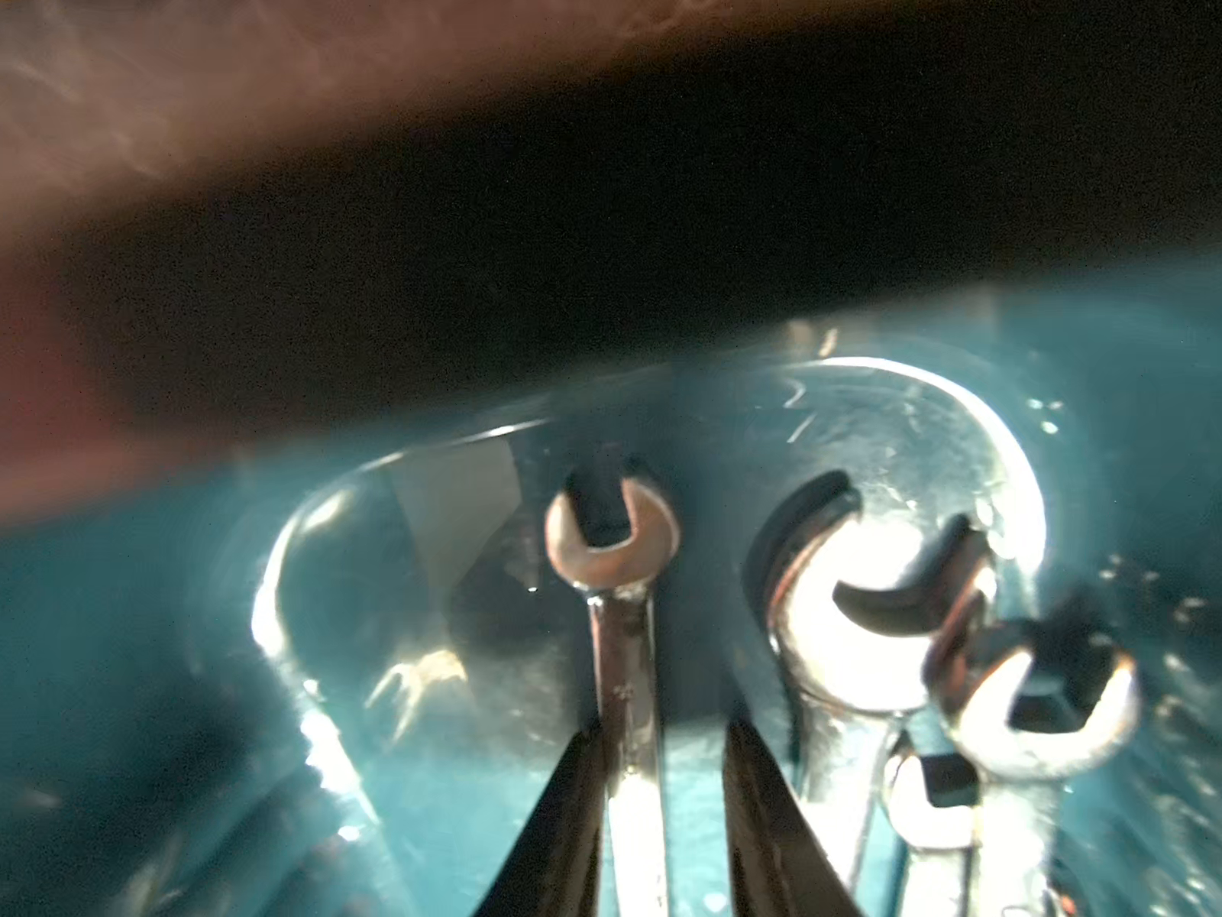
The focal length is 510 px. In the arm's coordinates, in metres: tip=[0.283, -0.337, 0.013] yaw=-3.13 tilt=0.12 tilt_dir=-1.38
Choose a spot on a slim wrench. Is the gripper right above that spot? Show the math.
Slim wrench: at (613, 568)
Spot straight below the gripper: (668, 745)
Gap right in the picture: about -0.009 m
Gap up in the picture: about 0.038 m
Picture right, in the arm's axes = (cos(yaw), sin(yaw)) = (cos(-3.13), sin(-3.13)) = (-1.000, -0.012)
Picture up, in the arm's axes = (-sin(yaw), cos(yaw)) = (0.012, -1.000)
Move = gap right * picture right + gap up * picture up = -0.009 * (-1.000, -0.012) + 0.038 * (0.012, -1.000) = (0.009, -0.038) m
Goal = tip + move = (0.283, -0.337) + (0.009, -0.038) = (0.292, -0.375) m
Distance to move = sqrt(0.009^2 + (-0.038)^2) = 0.039 m
Lined up (within 0.02 m)? 0.039 >= 0.02, so no
